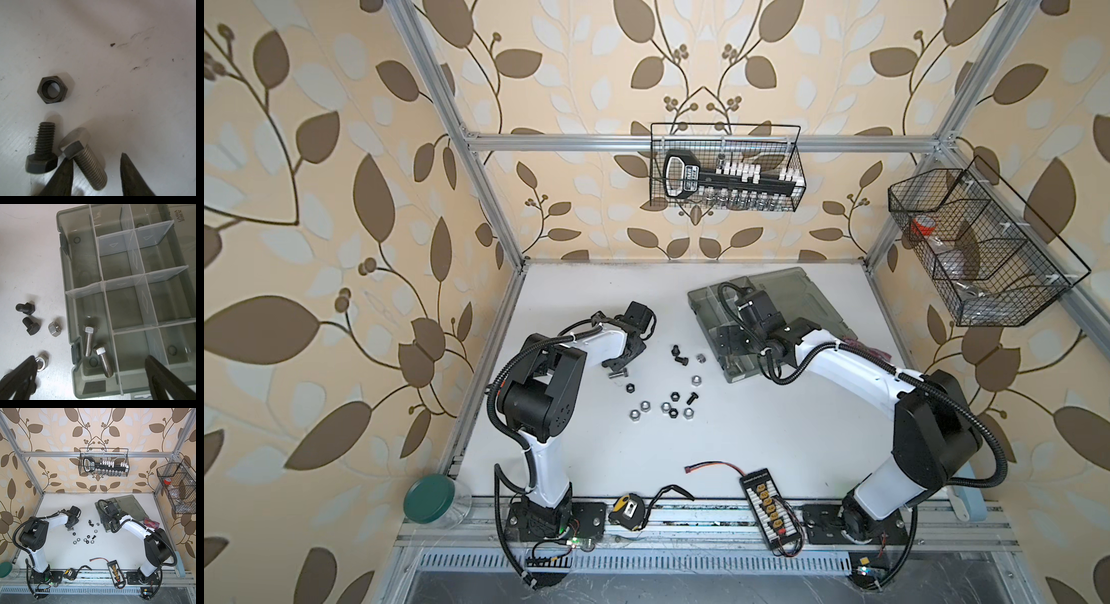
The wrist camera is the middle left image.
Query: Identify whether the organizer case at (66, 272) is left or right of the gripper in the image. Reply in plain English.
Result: To grasp the organizer case at (66, 272), the jaws have to slide left.
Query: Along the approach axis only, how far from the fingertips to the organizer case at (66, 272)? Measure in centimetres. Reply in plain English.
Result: Along the gripper's pointing direction, the organizer case at (66, 272) lies ahead of the fingertips by 14.4 centimetres.
